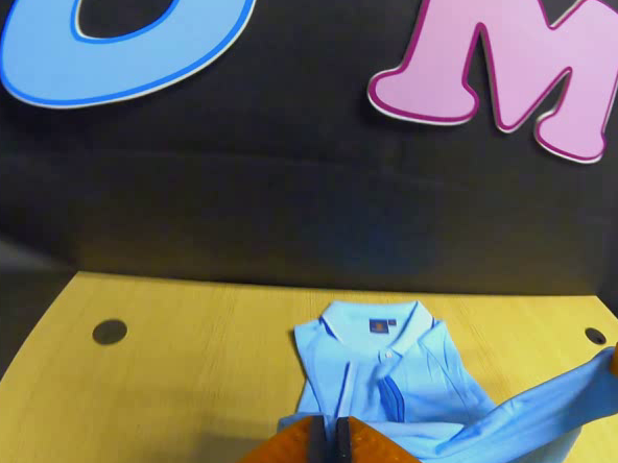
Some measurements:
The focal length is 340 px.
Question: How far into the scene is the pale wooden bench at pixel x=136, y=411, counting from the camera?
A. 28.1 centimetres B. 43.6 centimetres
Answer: A

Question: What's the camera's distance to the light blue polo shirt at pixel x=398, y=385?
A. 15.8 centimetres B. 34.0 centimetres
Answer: B

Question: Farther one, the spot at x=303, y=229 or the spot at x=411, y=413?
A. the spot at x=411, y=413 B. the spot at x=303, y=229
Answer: B

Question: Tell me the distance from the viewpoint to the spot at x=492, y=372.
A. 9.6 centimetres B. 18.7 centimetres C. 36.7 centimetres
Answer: C

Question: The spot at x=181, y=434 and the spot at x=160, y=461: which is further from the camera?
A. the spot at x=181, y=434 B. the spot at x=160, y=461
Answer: A

